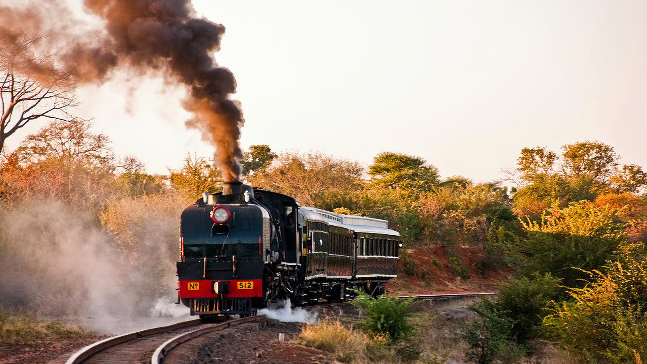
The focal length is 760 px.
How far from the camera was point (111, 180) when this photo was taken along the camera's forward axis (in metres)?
35.9

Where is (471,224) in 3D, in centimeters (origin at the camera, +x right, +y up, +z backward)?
(1146, -333, -5878)

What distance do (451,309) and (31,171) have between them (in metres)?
18.5

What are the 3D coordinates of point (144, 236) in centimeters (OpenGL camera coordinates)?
(-698, -214, -2961)

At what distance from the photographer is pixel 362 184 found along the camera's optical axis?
235 feet

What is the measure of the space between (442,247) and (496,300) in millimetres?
27315

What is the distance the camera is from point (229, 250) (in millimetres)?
19297

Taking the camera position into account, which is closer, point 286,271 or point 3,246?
point 286,271

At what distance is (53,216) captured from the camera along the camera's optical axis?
28672 mm

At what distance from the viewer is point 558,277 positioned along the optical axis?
2919cm

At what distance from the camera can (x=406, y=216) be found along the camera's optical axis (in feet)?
179

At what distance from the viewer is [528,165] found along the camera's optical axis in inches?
3100

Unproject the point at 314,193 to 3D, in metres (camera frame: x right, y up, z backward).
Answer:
(-0.66, -0.89, -58.19)

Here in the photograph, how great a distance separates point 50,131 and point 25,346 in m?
26.8

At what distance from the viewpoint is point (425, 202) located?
58.7 m

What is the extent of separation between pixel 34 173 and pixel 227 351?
67.5ft

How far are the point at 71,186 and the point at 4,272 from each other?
876 cm

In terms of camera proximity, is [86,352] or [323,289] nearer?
[86,352]

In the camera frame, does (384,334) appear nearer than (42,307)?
Yes

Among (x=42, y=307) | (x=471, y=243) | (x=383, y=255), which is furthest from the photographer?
(x=471, y=243)

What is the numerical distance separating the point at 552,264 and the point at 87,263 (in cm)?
1761

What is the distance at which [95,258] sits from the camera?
28094 mm

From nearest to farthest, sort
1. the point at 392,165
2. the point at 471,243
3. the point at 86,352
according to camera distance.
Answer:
the point at 86,352 → the point at 471,243 → the point at 392,165
